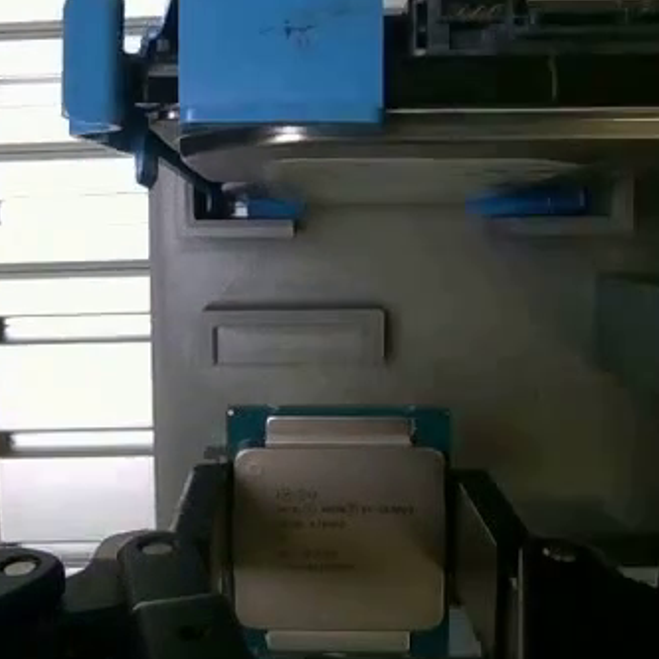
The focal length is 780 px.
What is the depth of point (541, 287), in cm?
25.0
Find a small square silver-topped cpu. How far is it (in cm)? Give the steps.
Location: (339, 527)
Endpoints: (338, 446), (338, 630)
Size in the image = 630 - 446 = 184 px
Actual size ≈ 3.4 cm
Depth = focal length · actual size / size in the image = 780 · 3.4 / 184 = 14.4 cm
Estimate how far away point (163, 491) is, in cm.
26.0
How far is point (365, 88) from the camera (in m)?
0.10
